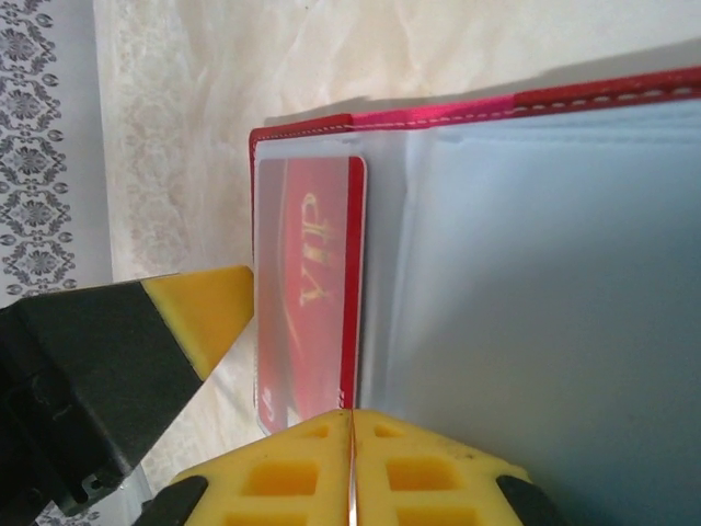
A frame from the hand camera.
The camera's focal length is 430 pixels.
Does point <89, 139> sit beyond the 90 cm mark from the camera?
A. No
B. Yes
A. No
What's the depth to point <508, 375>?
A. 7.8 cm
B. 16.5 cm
A. 7.8 cm
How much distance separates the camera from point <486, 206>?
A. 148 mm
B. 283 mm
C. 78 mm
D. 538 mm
C. 78 mm
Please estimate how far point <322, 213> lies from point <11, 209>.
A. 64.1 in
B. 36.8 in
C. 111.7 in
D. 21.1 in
D. 21.1 in
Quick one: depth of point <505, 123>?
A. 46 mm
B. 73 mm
B. 73 mm
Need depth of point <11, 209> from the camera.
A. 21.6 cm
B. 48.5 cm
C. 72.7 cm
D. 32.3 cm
B. 48.5 cm
